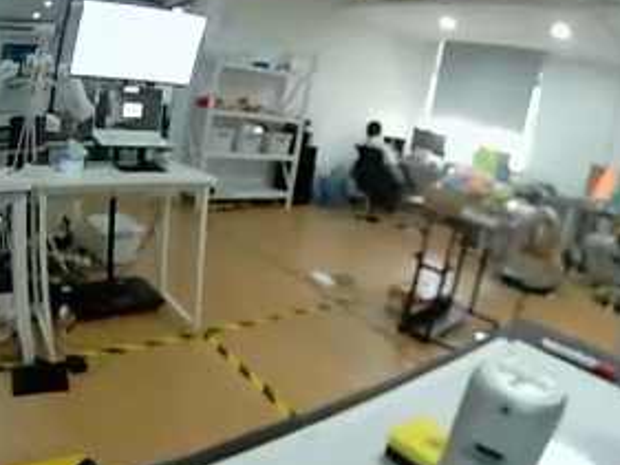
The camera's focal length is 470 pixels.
The z-distance from the camera to the point at (389, 252) is 4.05 metres.
The depth offset of the point at (451, 347) relative to the point at (36, 404) is 0.96 metres.
Measured from the camera, the point at (495, 18) is 4.19 metres away.
The real-world distance between the point at (129, 263) and the point at (36, 404) is approximately 1.51 metres.
The point at (614, 67) sits 3.75 metres from the camera.
From the viewpoint of this photo, the point at (129, 263) is 2.87 metres away.
Measured from the camera, the point at (307, 60) is 5.13 metres away.
